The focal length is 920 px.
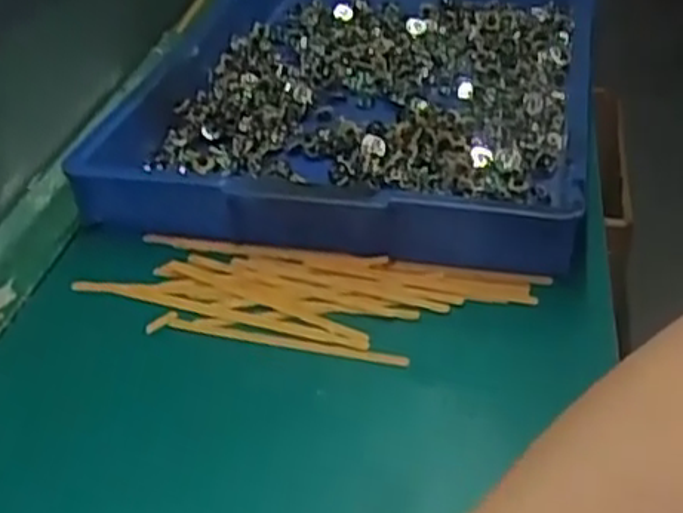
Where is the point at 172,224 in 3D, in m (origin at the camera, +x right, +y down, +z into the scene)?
(-0.096, -0.018, 0.525)

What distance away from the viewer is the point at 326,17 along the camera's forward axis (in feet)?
2.48

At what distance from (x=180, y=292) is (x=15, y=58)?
35.69 inches

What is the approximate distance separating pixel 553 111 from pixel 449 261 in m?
0.17

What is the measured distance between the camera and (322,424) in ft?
1.42

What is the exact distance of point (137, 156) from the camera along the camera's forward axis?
1.931ft

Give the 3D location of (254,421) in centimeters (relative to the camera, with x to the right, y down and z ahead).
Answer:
(-4.2, 7.9, 44.5)

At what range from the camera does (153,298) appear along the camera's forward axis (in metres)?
0.49

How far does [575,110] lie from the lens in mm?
590

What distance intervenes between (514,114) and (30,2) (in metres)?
0.84

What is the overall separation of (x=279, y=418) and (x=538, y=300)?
0.15 m

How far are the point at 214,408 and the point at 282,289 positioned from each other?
7.2 centimetres

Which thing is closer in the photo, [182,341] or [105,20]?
[182,341]

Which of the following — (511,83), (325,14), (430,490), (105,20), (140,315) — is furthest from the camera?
(105,20)

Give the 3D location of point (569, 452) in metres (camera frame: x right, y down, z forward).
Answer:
(0.074, 0.063, 0.295)

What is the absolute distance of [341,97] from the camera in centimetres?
65.9

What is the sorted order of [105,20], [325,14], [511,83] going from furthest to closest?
1. [105,20]
2. [325,14]
3. [511,83]

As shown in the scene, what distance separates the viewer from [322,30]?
0.73 metres

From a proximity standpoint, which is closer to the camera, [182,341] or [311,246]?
[182,341]

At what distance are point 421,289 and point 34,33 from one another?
0.95 meters

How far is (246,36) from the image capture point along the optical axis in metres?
0.72

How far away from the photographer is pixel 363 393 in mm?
428

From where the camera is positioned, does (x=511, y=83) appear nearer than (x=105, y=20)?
Yes
